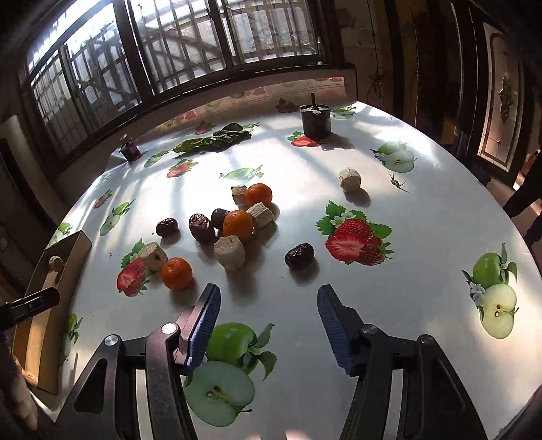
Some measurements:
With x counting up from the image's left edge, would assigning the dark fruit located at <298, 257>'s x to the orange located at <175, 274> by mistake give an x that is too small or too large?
too large
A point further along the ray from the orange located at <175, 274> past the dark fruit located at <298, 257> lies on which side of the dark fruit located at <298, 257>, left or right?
right
